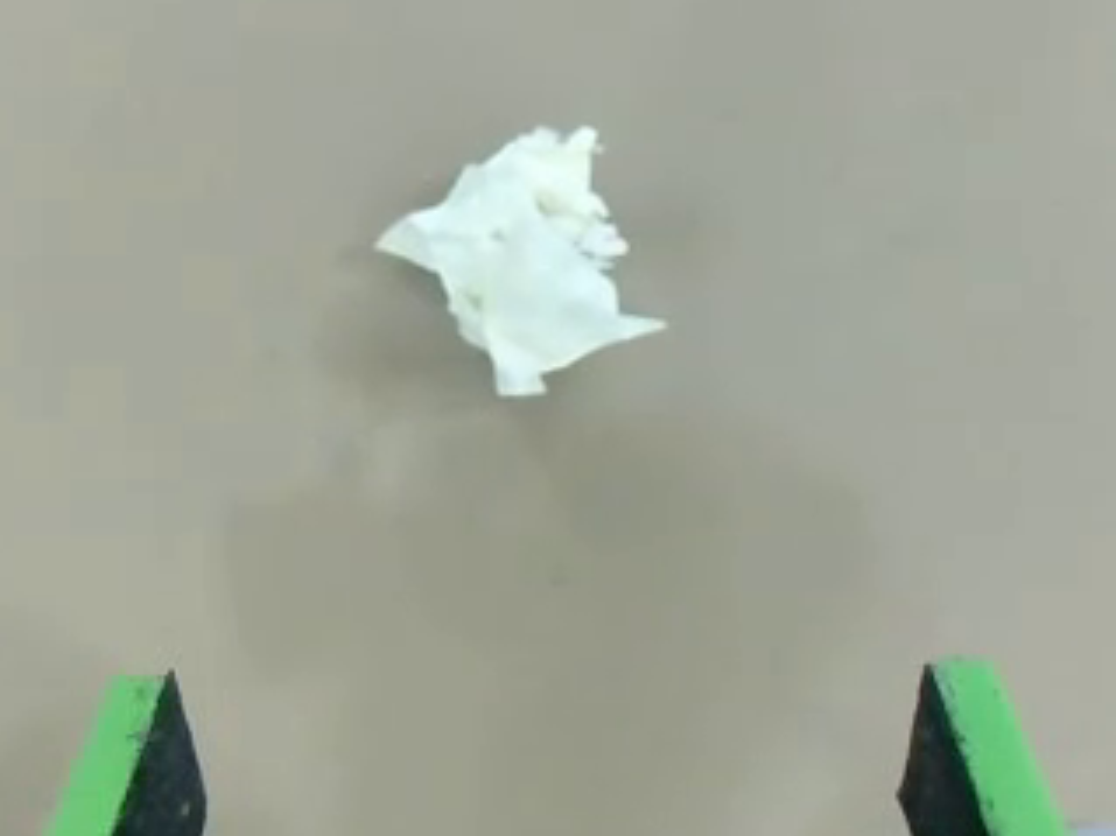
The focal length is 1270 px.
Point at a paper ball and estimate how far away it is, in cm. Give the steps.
Location: (526, 271)
Edges: (472, 164), (575, 359)
Size in pixels = √((575 - 472)² + (359 - 164)²) = 221 px
Actual size ≈ 5.5 cm
Distance = focal length · actual size / size in pixels = 1270 · 5.5 / 221 = 31.6 cm
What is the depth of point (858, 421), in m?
0.326
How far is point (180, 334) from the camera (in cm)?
31.9
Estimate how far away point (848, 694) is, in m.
0.325
